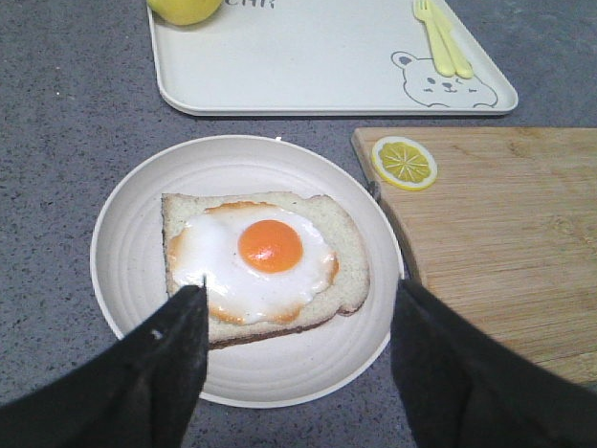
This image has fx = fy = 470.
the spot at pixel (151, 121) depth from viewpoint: 37.9 cm
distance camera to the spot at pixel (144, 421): 8.0 cm
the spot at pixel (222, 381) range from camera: 26.6 cm
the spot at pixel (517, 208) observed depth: 39.5 cm
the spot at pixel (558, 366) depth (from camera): 31.5 cm
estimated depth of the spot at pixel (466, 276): 34.0 cm
